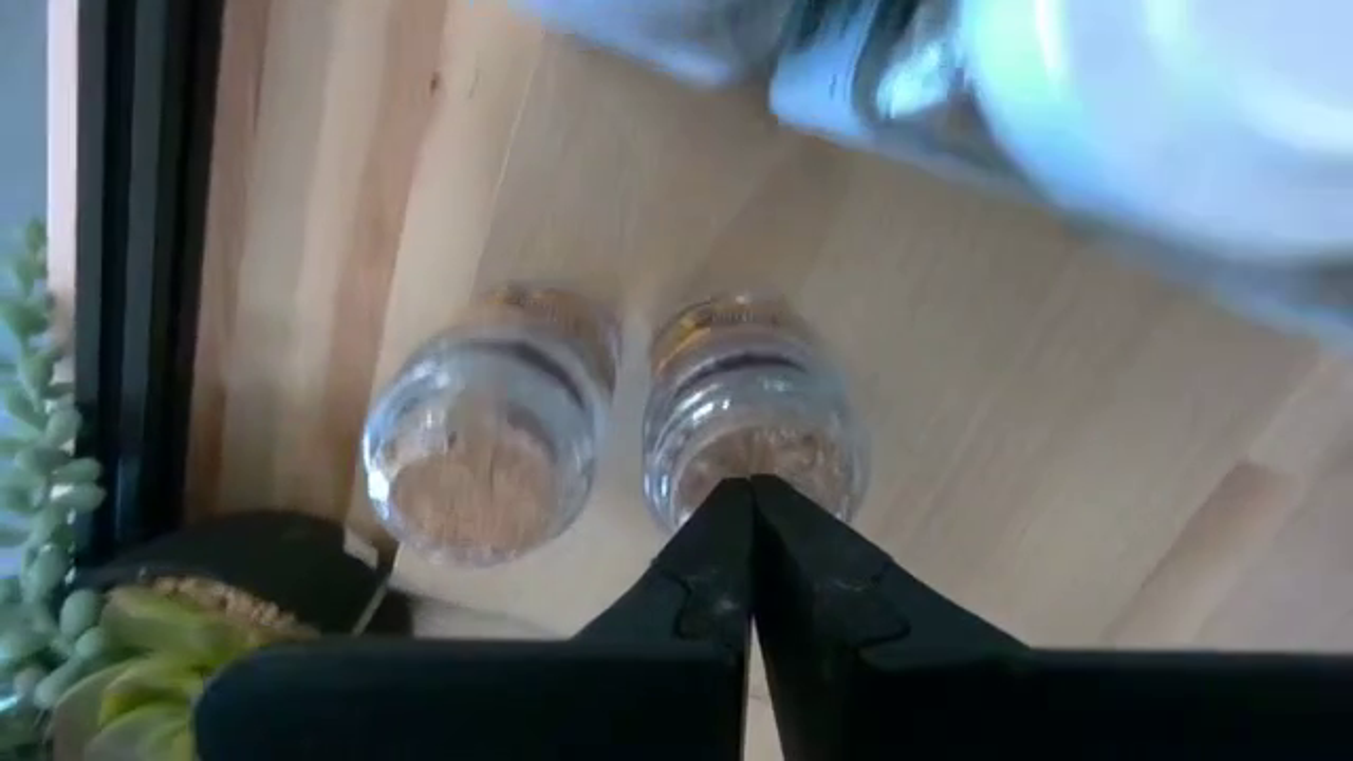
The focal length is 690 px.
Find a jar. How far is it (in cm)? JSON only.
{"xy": [487, 421], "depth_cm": 10.5}
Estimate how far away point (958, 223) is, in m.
0.151
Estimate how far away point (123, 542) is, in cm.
20.0
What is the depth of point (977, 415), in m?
0.169
